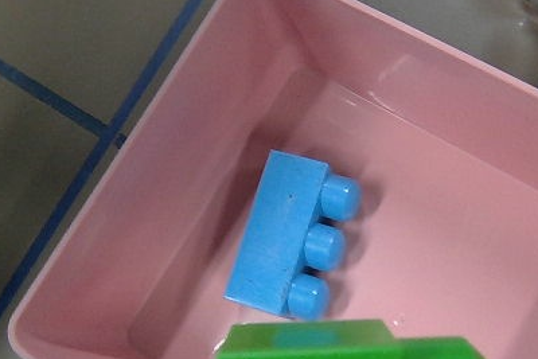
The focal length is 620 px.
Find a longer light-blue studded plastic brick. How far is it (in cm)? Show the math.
Location: (288, 240)
Endpoints: (272, 312), (319, 161)
Apparent span = sqrt((319 - 272)**2 + (312 - 161)**2) = 158 px
True span ~ 9.3 cm
Distance from the camera = focal length * true span / apparent span = 620 * 9.3 / 158 = 36.5 cm
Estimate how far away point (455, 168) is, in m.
0.389
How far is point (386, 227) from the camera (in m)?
0.392
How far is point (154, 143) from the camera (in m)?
0.337
